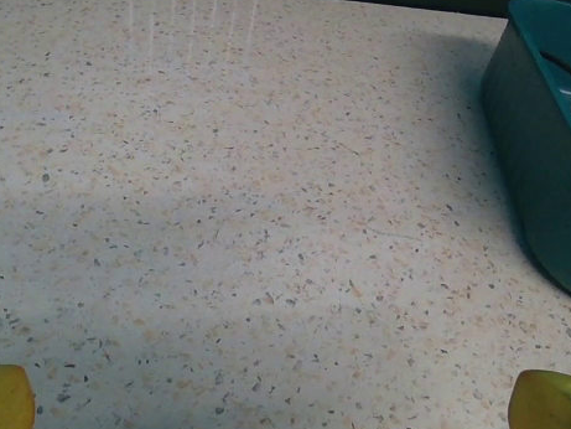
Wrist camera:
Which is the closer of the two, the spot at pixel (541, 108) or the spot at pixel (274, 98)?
spot at pixel (541, 108)

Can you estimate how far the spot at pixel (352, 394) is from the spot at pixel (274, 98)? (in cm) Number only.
19.4

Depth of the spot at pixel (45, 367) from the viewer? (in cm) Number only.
16.3

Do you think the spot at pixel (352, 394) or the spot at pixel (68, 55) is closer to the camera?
spot at pixel (352, 394)

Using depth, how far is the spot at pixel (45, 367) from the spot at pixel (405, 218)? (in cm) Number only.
18.2

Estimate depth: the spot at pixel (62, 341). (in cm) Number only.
17.1

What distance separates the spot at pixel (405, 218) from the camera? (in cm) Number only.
25.7

